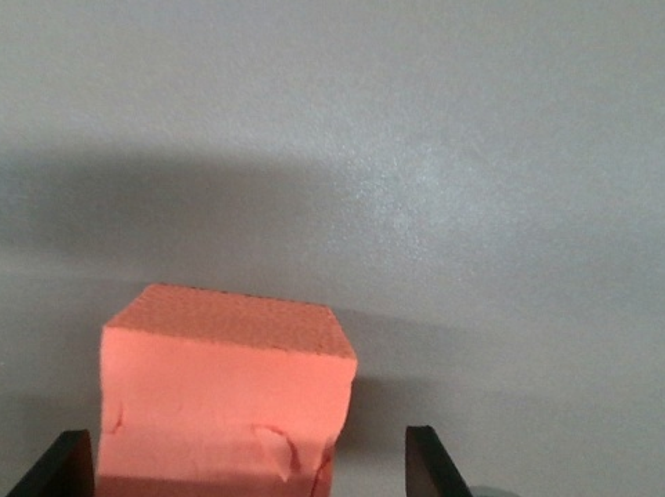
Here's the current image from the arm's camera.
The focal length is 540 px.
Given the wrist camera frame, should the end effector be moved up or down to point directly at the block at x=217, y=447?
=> up
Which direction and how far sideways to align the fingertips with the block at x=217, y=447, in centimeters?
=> 0.6 to the left
